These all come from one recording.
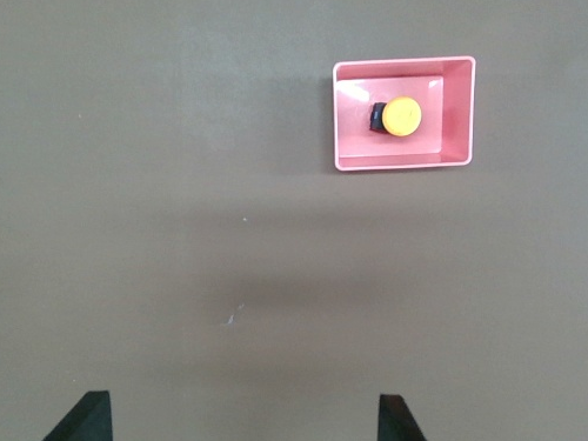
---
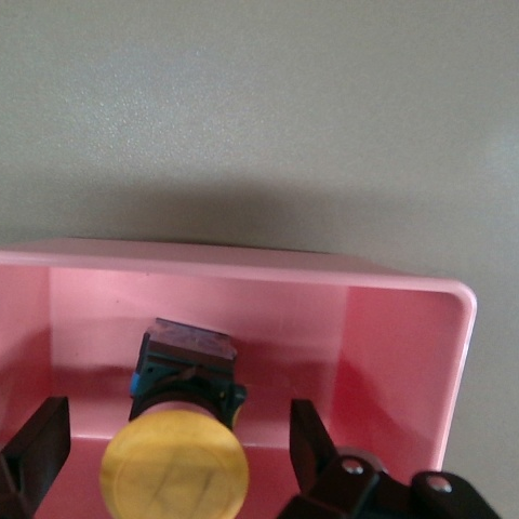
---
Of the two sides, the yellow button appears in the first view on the right.
